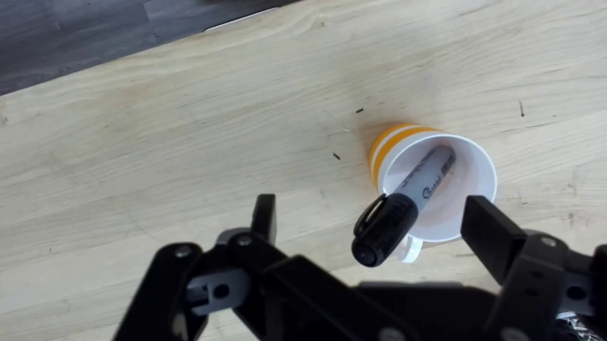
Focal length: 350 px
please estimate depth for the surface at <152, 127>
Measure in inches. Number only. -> 11.8
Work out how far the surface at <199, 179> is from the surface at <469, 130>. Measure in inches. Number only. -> 9.4
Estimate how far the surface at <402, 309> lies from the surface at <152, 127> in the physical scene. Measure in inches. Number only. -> 10.8
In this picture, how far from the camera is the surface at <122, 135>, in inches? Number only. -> 11.9
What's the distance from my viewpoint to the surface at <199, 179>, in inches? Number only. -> 12.2
